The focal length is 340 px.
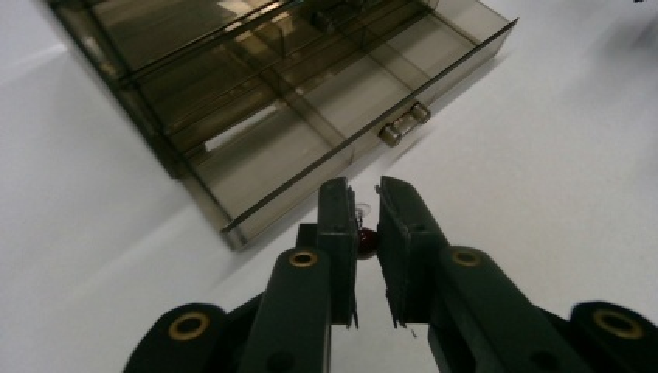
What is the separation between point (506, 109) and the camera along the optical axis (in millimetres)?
226

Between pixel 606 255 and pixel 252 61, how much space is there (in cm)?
21.5

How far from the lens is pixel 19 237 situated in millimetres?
166

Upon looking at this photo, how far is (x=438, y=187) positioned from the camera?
19.5 centimetres

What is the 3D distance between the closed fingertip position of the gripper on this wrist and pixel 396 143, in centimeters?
8.4

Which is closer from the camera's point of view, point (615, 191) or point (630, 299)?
point (630, 299)

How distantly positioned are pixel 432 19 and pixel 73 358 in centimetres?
30.2

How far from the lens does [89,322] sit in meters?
0.151

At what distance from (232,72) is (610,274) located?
8.76 inches

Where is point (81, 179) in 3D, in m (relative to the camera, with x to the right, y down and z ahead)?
(-0.135, -0.004, 0.182)

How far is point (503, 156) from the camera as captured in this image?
209 mm

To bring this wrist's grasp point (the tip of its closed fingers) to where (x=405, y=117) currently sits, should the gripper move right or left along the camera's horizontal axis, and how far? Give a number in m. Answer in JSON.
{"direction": "right", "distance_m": 0.034}

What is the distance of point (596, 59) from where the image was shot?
25.6cm

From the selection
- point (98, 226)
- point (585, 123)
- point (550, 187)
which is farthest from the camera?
point (585, 123)

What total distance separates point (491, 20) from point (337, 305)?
23.4 centimetres

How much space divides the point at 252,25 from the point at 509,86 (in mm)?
184

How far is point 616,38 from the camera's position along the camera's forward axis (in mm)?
269

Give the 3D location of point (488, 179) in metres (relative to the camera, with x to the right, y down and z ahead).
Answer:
(0.094, -0.004, 0.200)

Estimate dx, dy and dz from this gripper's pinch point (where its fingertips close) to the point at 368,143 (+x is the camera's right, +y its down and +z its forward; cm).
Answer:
(1.2, -3.1, 7.4)

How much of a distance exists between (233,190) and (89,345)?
0.308 feet

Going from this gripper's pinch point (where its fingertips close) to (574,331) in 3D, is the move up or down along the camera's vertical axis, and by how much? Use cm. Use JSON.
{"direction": "down", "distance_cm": 1.6}

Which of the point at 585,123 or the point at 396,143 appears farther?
the point at 585,123

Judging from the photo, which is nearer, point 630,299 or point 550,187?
point 630,299

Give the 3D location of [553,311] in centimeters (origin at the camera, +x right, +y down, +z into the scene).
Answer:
(11.2, 6.2, 16.7)

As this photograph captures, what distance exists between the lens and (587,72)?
0.248 metres

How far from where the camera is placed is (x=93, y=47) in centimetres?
11.3

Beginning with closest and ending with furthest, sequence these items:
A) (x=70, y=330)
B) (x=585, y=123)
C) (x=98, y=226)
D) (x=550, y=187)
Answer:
(x=70, y=330), (x=98, y=226), (x=550, y=187), (x=585, y=123)
